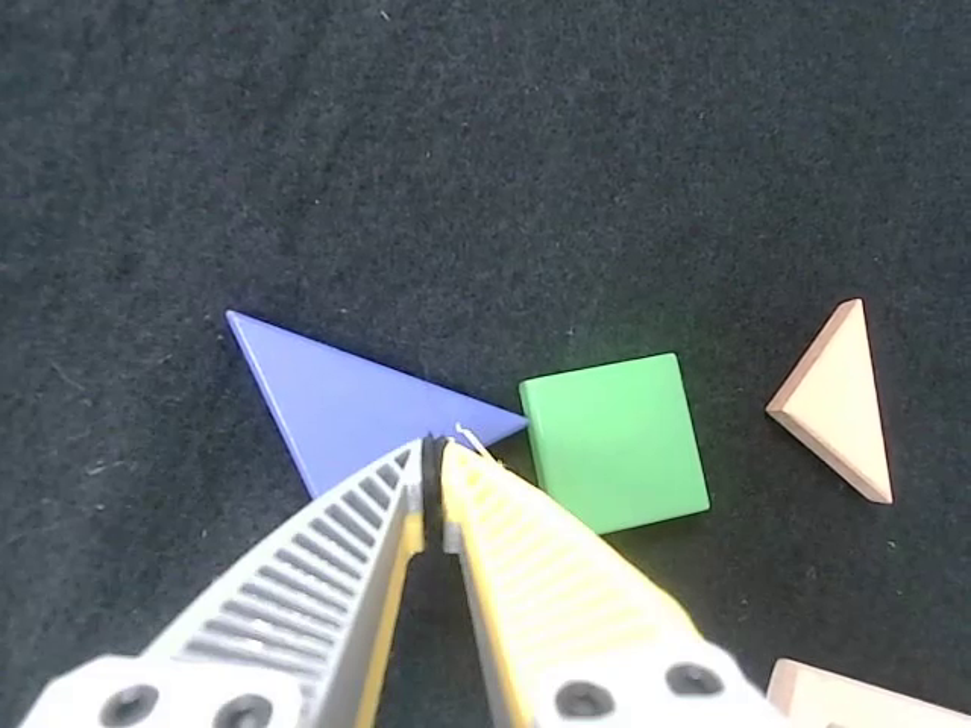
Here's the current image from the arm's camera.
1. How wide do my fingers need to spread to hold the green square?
1.4 in.
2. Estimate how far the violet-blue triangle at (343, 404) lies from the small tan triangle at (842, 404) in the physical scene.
4.4 in.
